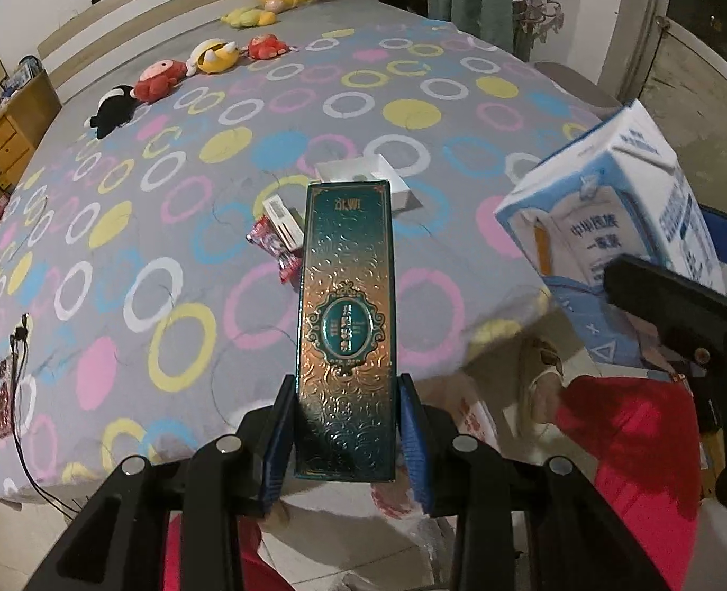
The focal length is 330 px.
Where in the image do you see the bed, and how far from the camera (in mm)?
(138, 273), 399 mm

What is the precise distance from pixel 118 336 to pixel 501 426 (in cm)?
79.2

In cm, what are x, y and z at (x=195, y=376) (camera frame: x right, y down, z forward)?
(-18.9, 9.1, 32.3)

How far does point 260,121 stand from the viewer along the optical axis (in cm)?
56.1

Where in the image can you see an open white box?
[365, 174]

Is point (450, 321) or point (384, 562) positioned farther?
point (384, 562)

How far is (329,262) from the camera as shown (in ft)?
0.402

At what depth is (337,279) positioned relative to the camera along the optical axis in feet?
0.395

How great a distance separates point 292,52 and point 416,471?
106.1 cm

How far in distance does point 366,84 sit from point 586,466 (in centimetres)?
107.2

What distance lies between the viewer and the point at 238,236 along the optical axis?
416mm

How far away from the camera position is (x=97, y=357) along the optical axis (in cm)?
33.6

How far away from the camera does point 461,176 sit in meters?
0.450

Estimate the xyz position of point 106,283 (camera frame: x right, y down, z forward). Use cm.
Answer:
(-40.4, -2.1, 39.5)

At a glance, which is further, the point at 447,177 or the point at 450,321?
the point at 447,177

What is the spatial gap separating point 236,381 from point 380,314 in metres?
0.263

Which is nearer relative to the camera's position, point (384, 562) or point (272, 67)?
point (384, 562)

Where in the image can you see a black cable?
(16, 421)

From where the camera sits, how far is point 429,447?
7.9cm

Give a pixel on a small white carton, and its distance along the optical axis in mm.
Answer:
(282,220), 382 mm

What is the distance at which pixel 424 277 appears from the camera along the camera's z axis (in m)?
0.369
